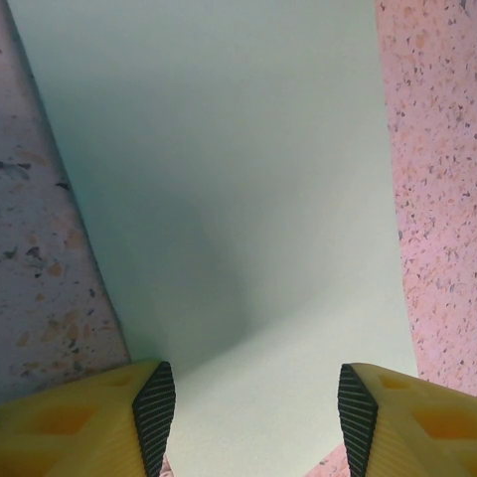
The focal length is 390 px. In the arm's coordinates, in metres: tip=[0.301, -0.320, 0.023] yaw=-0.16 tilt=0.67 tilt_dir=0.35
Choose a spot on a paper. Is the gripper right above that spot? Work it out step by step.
Paper: pixel (231, 199)
Spot straight below the gripper: (228, 359)
Gap right in the image ~ 0.001 m
Gap up in the image ~ 0.043 m
Image right, in the arm's axes = (cos(yaw), sin(yaw)) = (cos(-0.16), sin(-0.16)) = (0.987, -0.159)
Image up, in the arm's axes = (-sin(yaw), cos(yaw)) = (0.159, 0.987)
Move = gap right * image right + gap up * image up = 0.001 * (0.987, -0.159) + 0.043 * (0.159, 0.987) = (0.008, 0.042) m
New position = tip + move = (0.301, -0.320) + (0.008, 0.042) = (0.309, -0.278) m
Distance to move = sqrt(0.008**2 + 0.042**2) = 0.043 m
Lined up (within 0.02 m)? 0.043 >= 0.02, so no
